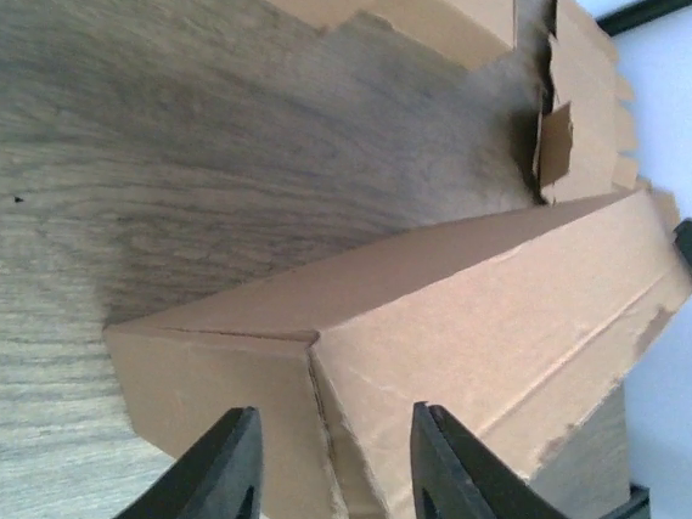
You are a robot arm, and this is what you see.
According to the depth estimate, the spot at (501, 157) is 0.53 m from the camera.
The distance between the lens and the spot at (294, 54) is 0.35 m.
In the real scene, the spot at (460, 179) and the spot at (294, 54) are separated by 0.21 m, point to point.
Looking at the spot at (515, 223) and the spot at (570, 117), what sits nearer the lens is the spot at (515, 223).
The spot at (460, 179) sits 0.47 m from the camera.
